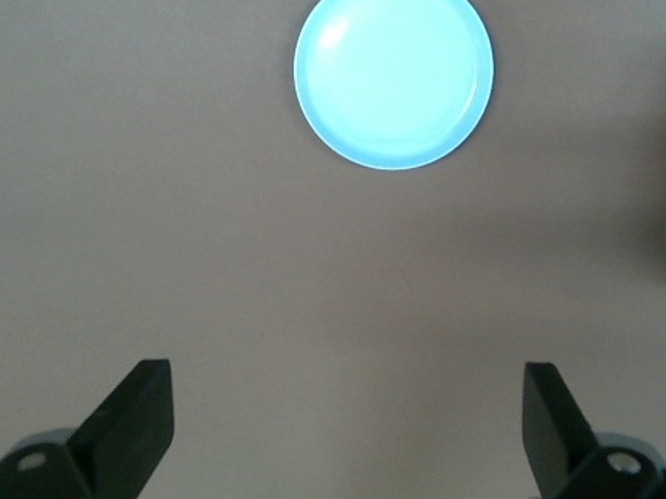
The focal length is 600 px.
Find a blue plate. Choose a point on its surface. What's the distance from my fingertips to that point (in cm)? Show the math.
Where the fingertips would meet: at (347, 395), depth ≈ 16.4 cm
Blue plate: at (396, 54), depth ≈ 56.8 cm
Forward = object depth - fingertip depth = 56.8 - 16.4 = 40.4 cm
Right of the fingertips ≈ 2.1 cm
Down from the fingertips ≈ -17.2 cm
Distance = sqrt(forward^2 + right^2 + down^2) = sqrt(40.4^2 + 2.1^2 + (-17.2)^2) = 44.0 cm
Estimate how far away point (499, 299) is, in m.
0.613
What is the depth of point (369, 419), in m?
0.639
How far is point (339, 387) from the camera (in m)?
0.634
